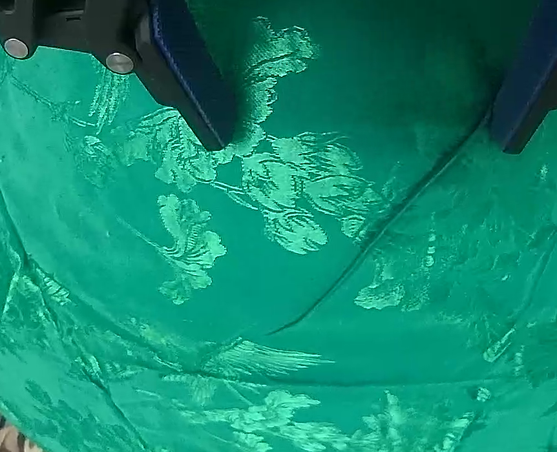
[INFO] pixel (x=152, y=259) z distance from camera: 0.163 meters
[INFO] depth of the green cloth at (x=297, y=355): 0.184 meters
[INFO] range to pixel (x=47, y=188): 0.151 meters
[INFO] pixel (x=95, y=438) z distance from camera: 0.313 meters
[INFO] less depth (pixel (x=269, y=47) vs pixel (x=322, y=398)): pixel (x=269, y=47)
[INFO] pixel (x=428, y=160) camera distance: 0.119 meters
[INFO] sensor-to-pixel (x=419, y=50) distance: 0.101 meters
